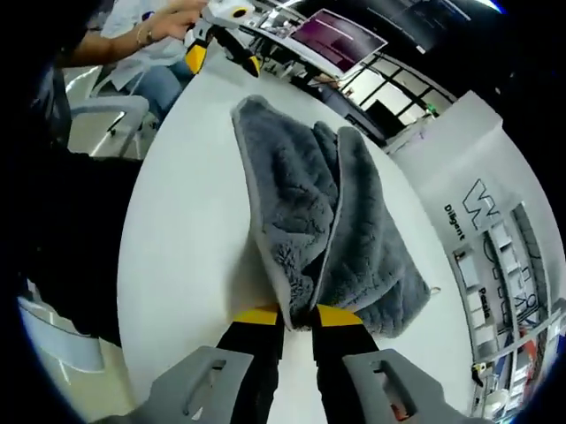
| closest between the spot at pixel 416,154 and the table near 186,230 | The table near 186,230 |
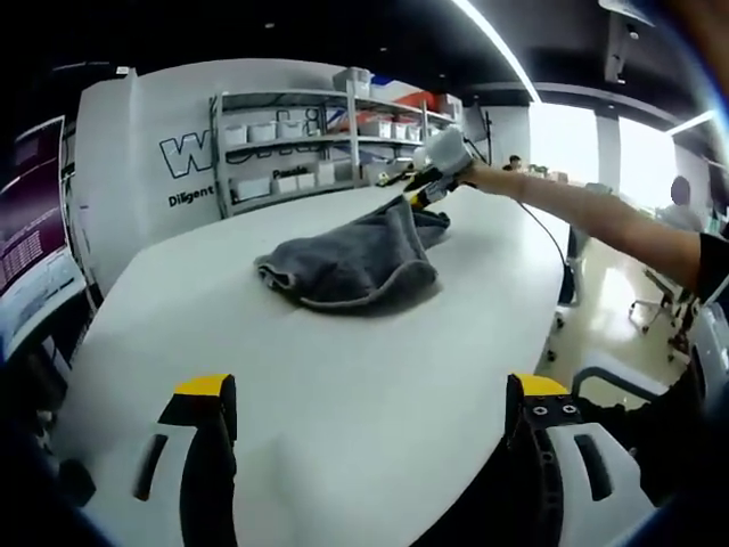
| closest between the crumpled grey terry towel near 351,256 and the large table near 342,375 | The large table |
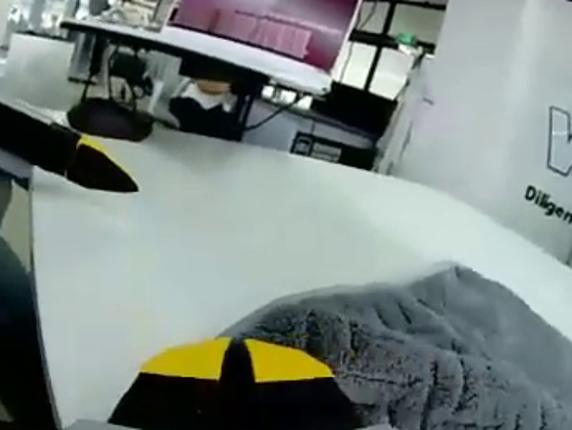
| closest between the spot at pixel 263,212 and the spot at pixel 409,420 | The spot at pixel 409,420 |
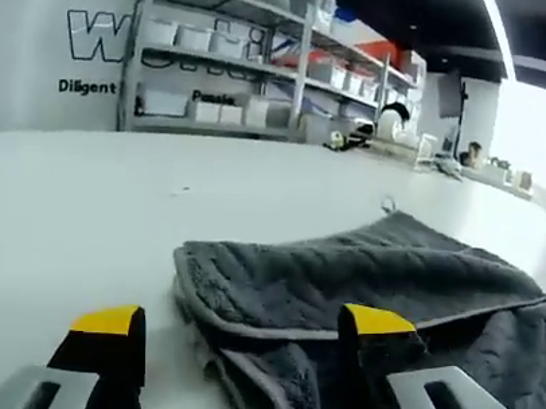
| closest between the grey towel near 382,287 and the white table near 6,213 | The grey towel |
